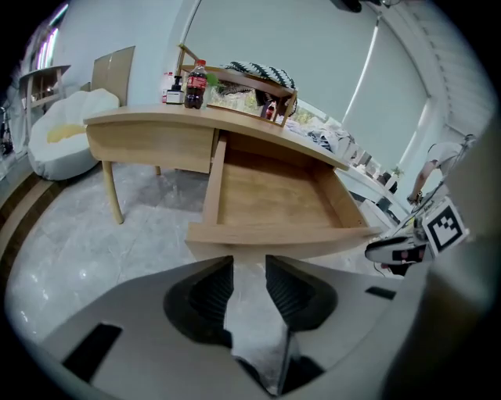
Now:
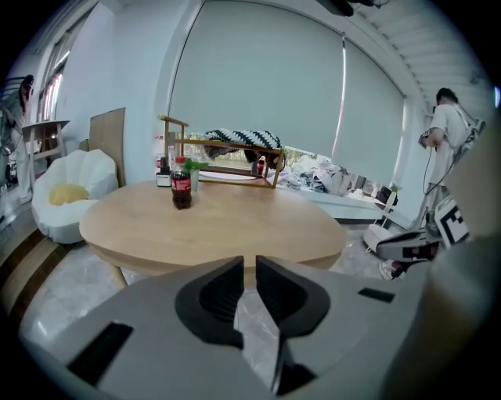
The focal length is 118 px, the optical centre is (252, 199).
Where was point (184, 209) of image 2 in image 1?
[194, 110]
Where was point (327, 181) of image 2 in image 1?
[334, 143]
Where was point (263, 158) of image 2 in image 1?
[273, 104]
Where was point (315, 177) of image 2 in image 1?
[323, 137]
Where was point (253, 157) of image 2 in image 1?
[263, 100]
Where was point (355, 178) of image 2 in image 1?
[361, 152]
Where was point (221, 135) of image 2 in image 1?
[237, 65]
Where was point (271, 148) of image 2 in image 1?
[285, 85]
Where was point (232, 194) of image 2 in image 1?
[240, 116]
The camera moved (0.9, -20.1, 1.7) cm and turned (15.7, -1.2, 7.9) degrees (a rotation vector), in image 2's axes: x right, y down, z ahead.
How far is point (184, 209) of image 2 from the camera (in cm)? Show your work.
Same point in image 1: (194, 110)
Lens distortion: too large to triangulate
Estimated depth ≈ 35.1 cm
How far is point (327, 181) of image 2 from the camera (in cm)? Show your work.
Same point in image 1: (334, 143)
Lens distortion: too large to triangulate
Estimated depth ≈ 107.1 cm
